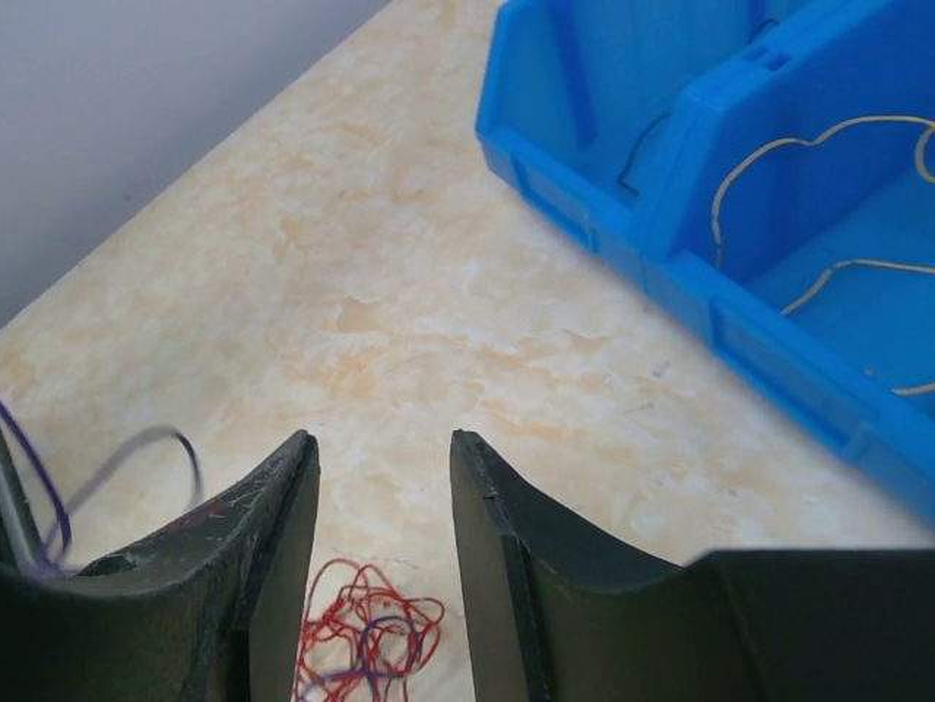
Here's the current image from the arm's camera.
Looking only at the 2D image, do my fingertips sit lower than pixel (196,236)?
Yes.
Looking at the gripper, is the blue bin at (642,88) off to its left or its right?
Right.
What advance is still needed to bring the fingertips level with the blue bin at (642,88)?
30.9 cm.
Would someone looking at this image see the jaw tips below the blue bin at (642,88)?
Yes.
